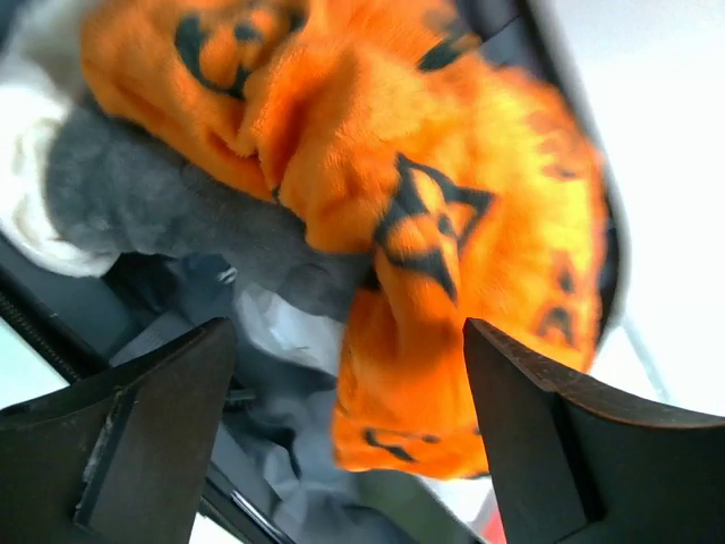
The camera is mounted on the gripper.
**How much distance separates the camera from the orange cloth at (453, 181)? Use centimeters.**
Looks like 16 centimeters.

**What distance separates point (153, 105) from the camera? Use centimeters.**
Approximately 17 centimeters.

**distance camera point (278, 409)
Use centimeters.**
30 centimeters or so.

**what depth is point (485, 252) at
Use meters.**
Close to 0.16 meters.

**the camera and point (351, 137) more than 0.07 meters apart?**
Yes

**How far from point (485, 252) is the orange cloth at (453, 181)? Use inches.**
They're about 1 inch apart.

